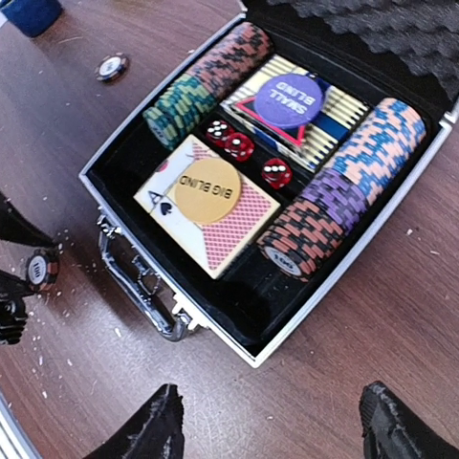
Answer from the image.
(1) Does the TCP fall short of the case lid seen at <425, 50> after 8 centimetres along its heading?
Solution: yes
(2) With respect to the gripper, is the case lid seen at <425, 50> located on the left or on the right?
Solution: right
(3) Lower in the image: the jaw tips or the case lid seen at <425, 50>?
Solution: the jaw tips
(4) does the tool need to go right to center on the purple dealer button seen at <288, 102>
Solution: yes
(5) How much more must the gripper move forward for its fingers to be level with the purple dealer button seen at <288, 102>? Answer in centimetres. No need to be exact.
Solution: 16 centimetres
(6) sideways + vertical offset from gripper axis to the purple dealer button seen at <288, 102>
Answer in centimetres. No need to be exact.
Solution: right: 1 centimetre, up: 8 centimetres
